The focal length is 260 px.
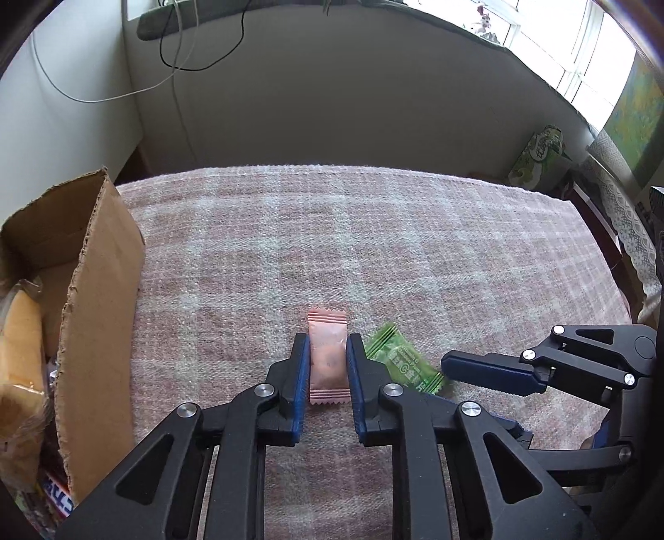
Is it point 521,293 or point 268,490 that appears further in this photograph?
point 521,293

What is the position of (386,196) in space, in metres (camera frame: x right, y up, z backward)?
(0.048, 0.063, -0.192)

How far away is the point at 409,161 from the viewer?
0.638 metres

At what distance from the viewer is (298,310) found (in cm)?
13.5

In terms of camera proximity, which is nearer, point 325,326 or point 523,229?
point 325,326

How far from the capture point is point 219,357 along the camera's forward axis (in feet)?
0.381

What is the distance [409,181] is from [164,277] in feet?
0.669

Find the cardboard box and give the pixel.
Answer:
(96, 299)

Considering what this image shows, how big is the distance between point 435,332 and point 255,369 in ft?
0.333

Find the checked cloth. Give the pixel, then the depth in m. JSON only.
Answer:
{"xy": [332, 249], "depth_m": 0.158}

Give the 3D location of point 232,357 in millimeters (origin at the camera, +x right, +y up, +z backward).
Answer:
(-47, -41, -117)

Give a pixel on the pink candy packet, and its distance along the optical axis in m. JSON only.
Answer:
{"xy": [328, 357], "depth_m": 0.116}

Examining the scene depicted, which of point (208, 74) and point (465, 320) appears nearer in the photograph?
point (465, 320)

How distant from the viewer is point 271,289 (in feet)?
0.457

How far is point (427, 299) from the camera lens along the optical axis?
149 mm

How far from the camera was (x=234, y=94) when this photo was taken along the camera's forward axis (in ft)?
1.334

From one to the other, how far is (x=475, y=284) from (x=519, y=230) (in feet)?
0.368

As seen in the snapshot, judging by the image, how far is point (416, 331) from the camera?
0.450 ft

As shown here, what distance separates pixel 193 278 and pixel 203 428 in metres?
0.096

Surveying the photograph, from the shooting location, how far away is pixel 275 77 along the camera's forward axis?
15.56 inches
